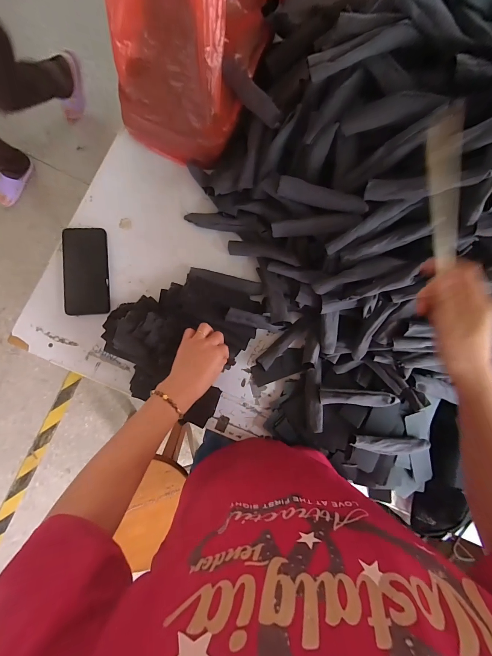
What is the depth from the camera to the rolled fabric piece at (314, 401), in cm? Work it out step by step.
Opposite edges: (317, 360), (320, 433)
Real span across the view ≈ 14.8 cm
Span in the image = √((320 - 317)² + (433 - 360)²) = 73 px
Focal length ≈ 290 px
Depth = focal length · real span / span in the image = 290 · 14.8 / 73 = 58.8 cm
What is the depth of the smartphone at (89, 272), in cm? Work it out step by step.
Opposite edges: (84, 228), (87, 315)
Real span across the view ≈ 16.5 cm
Span in the image = √((87 - 84)² + (315 - 228)²) = 87 px
Depth = focal length · real span / span in the image = 290 · 16.5 / 87 = 55.0 cm
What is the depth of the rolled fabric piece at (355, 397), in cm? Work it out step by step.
Opposite edges: (319, 396), (400, 400)
Real span across the view ≈ 15.7 cm
Span in the image = √((400 - 319)² + (400 - 396)²) = 81 px
Depth = focal length · real span / span in the image = 290 · 15.7 / 81 = 56.2 cm
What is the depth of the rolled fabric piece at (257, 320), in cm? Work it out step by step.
Opposite edges: (226, 314), (283, 328)
Real span across the view ≈ 11.5 cm
Span in the image = √((283 - 226)² + (328 - 314)²) = 59 px
Depth = focal length · real span / span in the image = 290 · 11.5 / 59 = 56.5 cm
